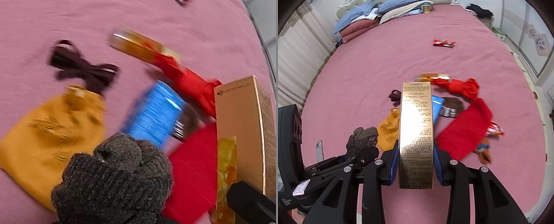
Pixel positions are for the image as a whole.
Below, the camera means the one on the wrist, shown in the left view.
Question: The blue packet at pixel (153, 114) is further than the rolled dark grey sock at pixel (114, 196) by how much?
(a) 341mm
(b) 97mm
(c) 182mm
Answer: c

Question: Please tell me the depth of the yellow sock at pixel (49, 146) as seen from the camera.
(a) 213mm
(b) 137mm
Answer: a

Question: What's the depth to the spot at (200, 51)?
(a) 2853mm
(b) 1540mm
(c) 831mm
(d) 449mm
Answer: d

